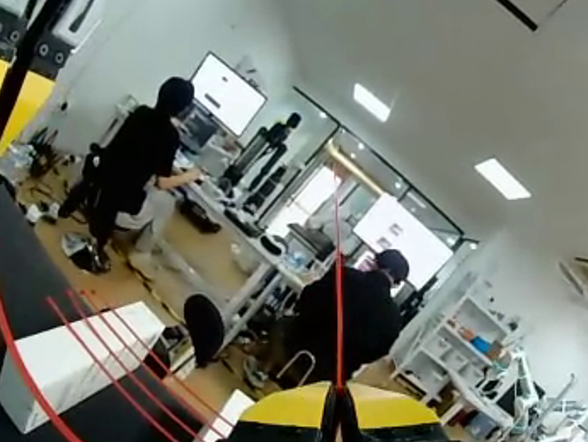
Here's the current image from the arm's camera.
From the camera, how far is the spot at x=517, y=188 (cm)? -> 323.9 cm
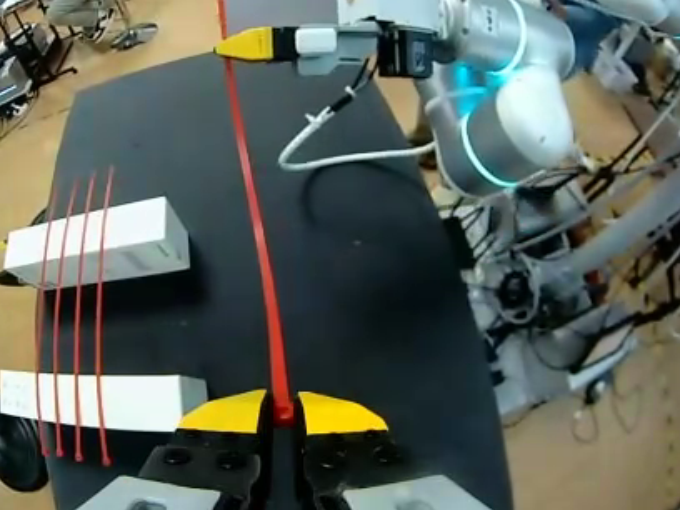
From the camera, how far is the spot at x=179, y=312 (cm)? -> 45.8 cm
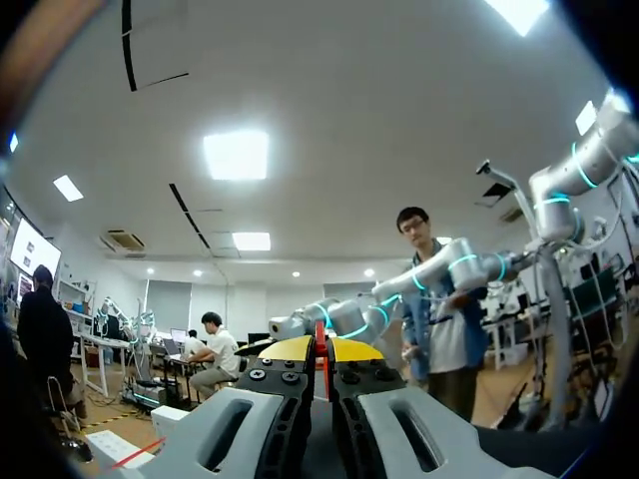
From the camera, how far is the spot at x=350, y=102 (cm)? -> 139.4 cm
